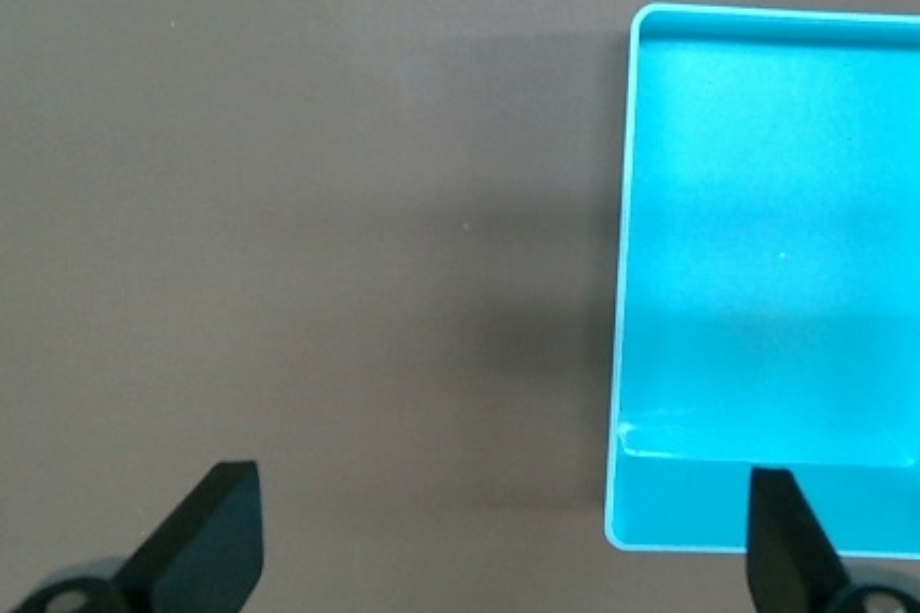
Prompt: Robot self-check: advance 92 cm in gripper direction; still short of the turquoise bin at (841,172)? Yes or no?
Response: No

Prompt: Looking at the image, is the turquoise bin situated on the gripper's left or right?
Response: Right, as far as I can tell.

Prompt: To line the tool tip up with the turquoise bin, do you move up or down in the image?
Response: Looks like up.

